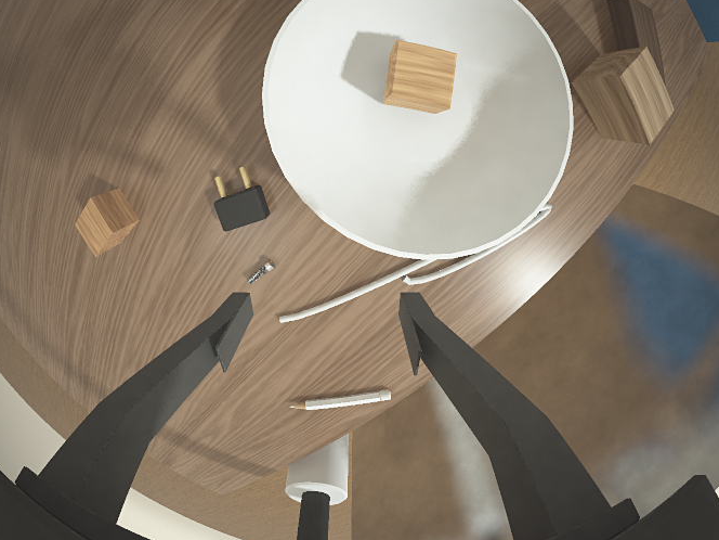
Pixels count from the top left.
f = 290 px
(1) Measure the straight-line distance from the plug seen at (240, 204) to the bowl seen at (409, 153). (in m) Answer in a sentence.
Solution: As the crow flies, the plug seen at (240, 204) to the bowl seen at (409, 153) is 0.111m.
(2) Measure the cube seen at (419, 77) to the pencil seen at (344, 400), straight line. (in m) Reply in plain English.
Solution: Straight-line distance, the cube seen at (419, 77) to the pencil seen at (344, 400): 0.256m.
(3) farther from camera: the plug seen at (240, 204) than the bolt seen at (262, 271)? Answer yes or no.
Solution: no
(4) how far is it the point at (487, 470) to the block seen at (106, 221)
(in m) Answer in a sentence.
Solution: The actual distance between the point at (487, 470) and the block seen at (106, 221) is close to 0.638m.
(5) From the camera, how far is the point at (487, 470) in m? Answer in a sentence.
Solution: From where the picture was taken, the point at (487, 470) is about 0.417m away.
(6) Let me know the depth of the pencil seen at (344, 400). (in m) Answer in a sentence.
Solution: The camera is separated from the pencil seen at (344, 400) by 0.252m.
